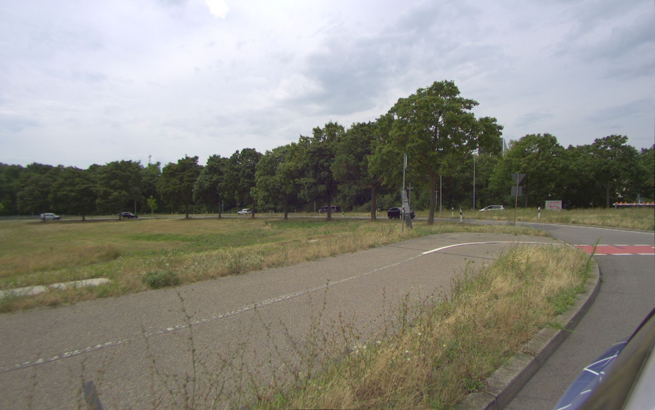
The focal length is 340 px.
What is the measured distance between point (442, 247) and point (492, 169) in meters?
65.2

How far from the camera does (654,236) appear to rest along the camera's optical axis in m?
15.3

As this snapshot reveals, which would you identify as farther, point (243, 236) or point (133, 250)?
point (133, 250)

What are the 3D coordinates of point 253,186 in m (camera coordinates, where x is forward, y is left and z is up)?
(57.16, 11.76, 2.36)

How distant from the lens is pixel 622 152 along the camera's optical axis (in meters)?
53.8

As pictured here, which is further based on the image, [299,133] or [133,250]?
[299,133]

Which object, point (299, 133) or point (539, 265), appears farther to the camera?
point (299, 133)

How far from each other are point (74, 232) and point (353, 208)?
2298 inches

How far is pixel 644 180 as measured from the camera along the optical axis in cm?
5735

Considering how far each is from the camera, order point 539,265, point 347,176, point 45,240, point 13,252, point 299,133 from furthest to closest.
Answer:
point 45,240, point 13,252, point 299,133, point 347,176, point 539,265

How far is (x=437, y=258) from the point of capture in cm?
842

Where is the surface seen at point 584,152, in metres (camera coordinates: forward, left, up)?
(53.78, -41.59, 7.34)

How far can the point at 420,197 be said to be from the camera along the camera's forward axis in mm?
68232

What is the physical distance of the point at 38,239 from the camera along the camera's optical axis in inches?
2468

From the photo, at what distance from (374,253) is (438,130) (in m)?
18.1

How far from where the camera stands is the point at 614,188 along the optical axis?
187 ft

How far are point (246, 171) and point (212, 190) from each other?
14020 millimetres

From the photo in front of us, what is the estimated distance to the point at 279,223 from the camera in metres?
49.5

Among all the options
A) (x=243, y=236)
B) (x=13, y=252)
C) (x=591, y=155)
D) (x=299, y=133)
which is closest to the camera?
(x=243, y=236)

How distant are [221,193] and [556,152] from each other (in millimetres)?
60410

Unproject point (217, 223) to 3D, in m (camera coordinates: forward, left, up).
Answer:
(60.42, 18.92, -3.94)

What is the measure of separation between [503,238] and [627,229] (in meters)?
12.2

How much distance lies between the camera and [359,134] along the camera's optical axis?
118ft
